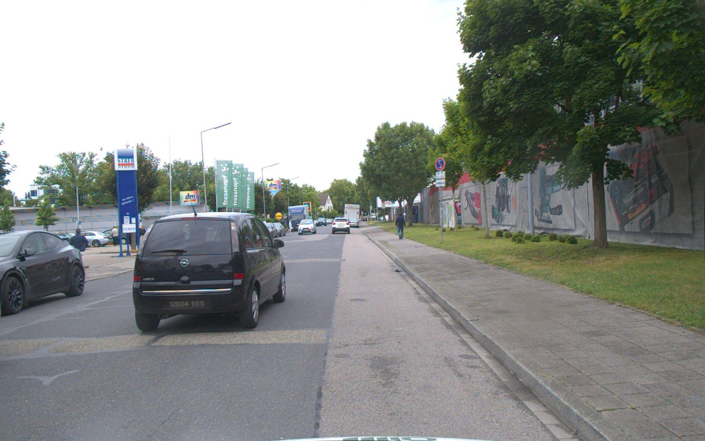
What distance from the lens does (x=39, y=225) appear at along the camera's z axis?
78.5 meters

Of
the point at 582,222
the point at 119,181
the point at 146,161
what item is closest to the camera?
the point at 582,222

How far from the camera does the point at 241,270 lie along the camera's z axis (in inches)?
305

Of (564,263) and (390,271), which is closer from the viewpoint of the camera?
(564,263)

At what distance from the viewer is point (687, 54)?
7942mm

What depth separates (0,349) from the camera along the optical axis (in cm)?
668

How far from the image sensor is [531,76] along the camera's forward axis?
14207 millimetres

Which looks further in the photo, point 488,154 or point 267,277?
point 488,154

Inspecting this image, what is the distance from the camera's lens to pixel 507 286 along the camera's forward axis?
1120cm

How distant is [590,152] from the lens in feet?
45.2

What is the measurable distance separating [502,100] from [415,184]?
45508mm

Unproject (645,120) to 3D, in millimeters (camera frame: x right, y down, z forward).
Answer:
(6538, -2095, 13483)

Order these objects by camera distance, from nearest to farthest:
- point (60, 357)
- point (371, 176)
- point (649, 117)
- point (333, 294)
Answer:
point (60, 357) < point (333, 294) < point (649, 117) < point (371, 176)

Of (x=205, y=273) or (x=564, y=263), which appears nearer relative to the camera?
(x=205, y=273)

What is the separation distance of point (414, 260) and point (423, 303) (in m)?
8.25

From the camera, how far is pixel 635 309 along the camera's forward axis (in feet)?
26.0

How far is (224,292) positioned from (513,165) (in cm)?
1063

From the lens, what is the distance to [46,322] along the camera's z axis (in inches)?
391

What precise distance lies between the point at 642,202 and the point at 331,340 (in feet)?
47.0

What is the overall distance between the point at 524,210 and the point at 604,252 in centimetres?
1543

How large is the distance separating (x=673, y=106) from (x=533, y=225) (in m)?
17.4

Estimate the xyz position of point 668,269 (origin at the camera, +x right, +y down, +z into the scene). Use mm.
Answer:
(5854, 940, 11171)

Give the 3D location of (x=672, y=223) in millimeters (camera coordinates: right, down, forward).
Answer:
(8873, 189, 16717)
